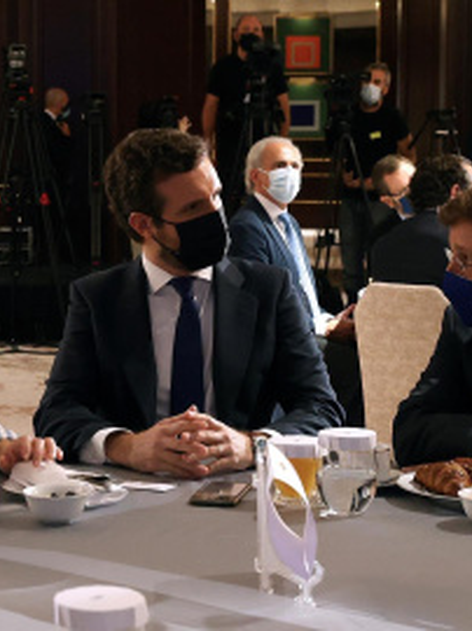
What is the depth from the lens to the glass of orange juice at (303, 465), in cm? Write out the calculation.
Edges: (293, 435), (293, 505)
Real size across the line of sight ≈ 10.3 cm
Size in the image = 505 − 435 = 70 px
Focal length ≈ 1450 px
Depth = focal length × real size ÷ size in the image = 1450 × 10.3 ÷ 70 = 213.4 cm
